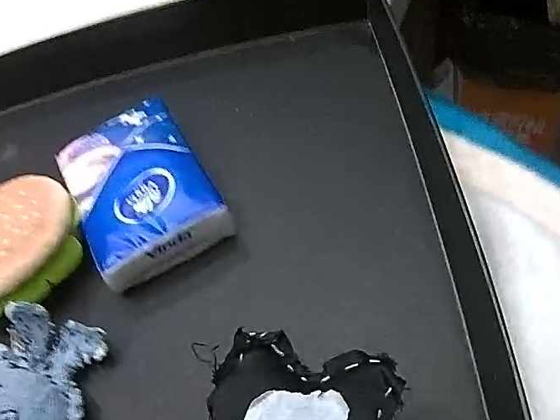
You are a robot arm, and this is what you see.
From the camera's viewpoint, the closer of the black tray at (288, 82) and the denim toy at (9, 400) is the denim toy.
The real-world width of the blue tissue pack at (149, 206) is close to 2.0 inches.
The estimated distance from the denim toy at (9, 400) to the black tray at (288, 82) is 7.1 inches.
